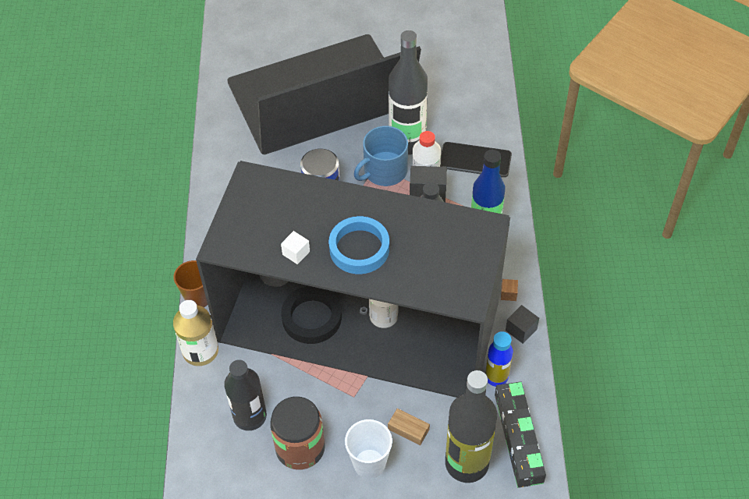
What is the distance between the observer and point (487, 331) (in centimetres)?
192.2

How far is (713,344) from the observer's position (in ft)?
10.22

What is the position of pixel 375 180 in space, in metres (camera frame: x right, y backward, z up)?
(0.002, -2.260, 0.139)

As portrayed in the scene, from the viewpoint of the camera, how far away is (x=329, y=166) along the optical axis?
2.16 metres

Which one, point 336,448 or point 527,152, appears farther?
point 527,152

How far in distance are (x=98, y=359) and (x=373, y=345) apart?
4.314 feet

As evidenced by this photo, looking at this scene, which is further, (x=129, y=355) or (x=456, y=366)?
(x=129, y=355)

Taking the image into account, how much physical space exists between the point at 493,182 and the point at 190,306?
588 millimetres

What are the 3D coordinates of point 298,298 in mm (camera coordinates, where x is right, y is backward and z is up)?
(-141, -2088, -90)

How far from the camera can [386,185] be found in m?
2.27

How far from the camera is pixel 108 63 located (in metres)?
3.76

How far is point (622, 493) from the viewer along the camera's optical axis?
9.430 feet

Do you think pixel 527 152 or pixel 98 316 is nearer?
pixel 98 316

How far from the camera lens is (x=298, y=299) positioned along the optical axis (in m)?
2.09

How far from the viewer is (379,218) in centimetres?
188.6

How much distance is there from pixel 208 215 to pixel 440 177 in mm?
467

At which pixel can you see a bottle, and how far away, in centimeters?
(470, 431), 175.1 centimeters

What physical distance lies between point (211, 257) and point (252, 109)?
0.61 m
